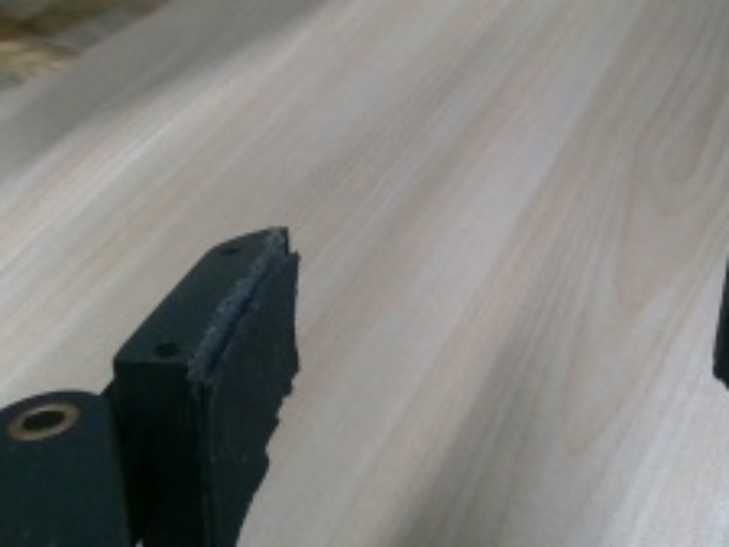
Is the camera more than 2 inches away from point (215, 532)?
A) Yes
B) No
A

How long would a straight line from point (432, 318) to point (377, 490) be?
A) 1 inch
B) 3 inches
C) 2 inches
C

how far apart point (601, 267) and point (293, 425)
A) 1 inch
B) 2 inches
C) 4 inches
C

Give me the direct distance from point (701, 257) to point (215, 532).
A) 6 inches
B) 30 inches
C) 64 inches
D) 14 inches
A

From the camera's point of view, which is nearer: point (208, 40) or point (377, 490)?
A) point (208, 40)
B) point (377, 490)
B

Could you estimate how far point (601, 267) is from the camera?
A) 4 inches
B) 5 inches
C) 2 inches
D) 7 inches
D

